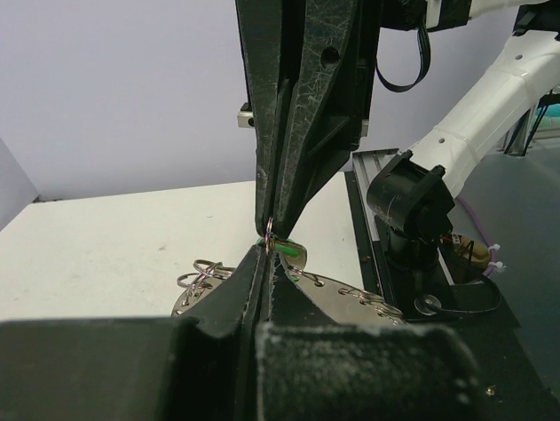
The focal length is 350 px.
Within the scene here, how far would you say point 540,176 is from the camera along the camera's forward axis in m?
0.590

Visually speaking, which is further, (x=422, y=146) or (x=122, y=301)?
(x=122, y=301)

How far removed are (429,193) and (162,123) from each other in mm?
534

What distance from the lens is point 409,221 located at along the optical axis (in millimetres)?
380

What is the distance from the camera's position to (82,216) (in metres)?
0.699

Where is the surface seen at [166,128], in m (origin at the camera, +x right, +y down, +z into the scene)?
(-0.229, -0.165, 0.702)

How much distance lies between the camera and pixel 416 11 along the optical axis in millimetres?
232

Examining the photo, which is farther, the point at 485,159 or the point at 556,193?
the point at 485,159

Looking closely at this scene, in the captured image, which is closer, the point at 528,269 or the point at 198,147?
the point at 528,269

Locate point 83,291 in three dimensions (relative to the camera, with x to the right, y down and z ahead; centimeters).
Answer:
(-30.0, 12.4, 52.7)

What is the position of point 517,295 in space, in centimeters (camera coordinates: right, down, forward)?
(28.6, 10.2, 41.5)

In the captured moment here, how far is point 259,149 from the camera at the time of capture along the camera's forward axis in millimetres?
156

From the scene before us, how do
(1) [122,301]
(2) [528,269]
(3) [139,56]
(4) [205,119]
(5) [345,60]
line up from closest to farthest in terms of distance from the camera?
(5) [345,60] < (2) [528,269] < (1) [122,301] < (3) [139,56] < (4) [205,119]

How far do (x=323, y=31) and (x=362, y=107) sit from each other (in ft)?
0.165

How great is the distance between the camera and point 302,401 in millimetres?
29

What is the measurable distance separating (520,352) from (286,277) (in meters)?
0.374

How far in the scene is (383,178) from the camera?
1.324ft

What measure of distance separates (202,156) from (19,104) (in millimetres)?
369

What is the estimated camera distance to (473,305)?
40.9 cm

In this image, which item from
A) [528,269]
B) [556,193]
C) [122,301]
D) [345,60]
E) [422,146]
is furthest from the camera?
[556,193]

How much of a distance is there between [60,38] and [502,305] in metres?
0.792

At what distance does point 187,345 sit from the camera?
0.039 meters

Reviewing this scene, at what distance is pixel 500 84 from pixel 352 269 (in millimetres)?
279
